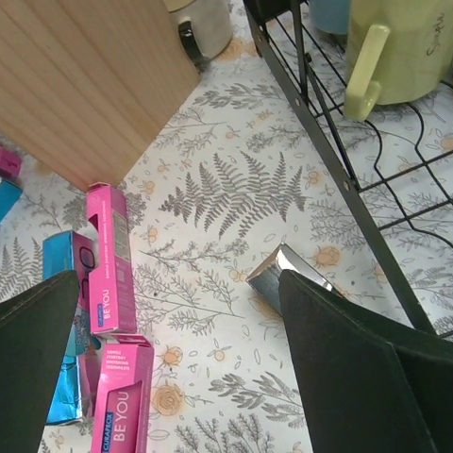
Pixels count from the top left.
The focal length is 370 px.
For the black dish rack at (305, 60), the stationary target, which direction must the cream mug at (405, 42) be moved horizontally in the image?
left
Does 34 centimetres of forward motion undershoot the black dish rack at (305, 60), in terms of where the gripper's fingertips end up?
no
